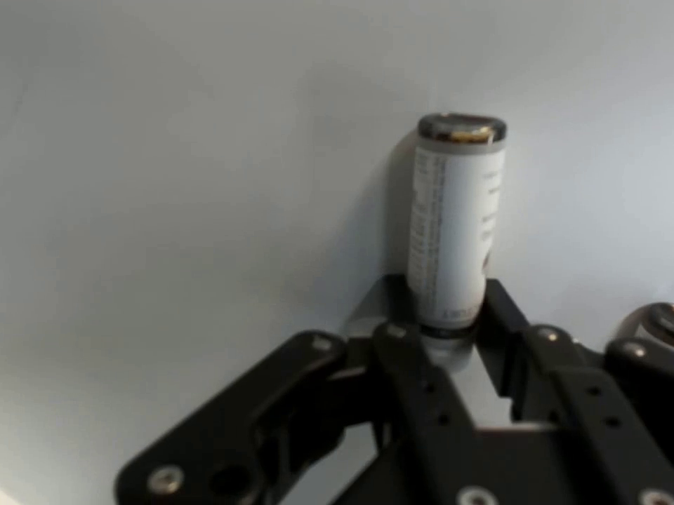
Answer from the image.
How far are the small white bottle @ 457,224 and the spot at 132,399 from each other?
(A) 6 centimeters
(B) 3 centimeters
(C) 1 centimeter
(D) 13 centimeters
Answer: (D) 13 centimeters
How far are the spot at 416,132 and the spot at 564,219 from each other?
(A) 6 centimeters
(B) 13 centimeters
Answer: (A) 6 centimeters
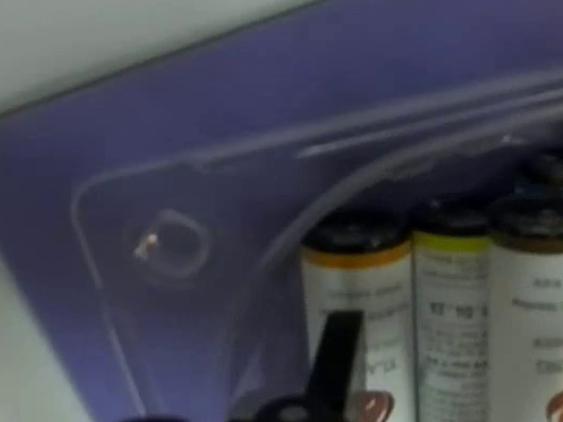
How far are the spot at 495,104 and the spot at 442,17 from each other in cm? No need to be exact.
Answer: 2 centimeters
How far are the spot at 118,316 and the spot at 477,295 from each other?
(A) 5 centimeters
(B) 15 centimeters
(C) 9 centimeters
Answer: (C) 9 centimeters
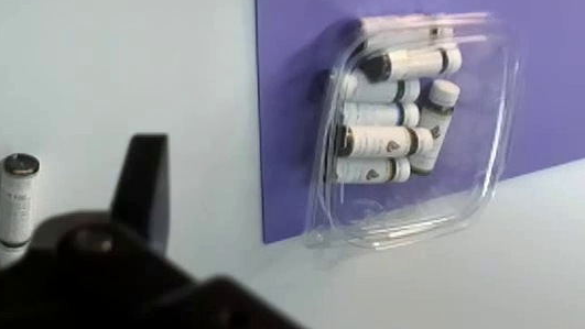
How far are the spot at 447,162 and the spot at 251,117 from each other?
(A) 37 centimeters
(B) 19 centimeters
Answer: (B) 19 centimeters
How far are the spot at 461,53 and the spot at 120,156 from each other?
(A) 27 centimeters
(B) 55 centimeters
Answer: (A) 27 centimeters
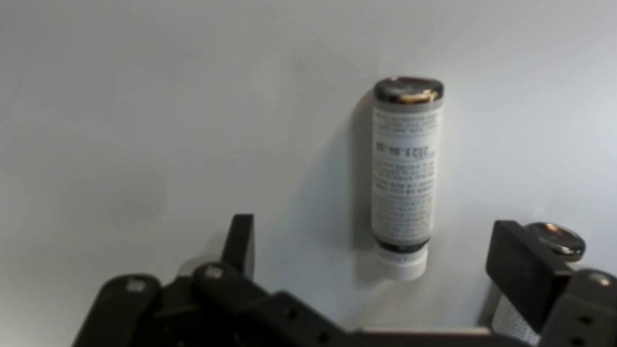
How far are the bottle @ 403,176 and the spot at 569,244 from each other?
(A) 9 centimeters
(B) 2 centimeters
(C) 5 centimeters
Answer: (A) 9 centimeters
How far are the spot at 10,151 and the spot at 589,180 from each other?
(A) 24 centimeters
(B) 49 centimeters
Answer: (A) 24 centimeters
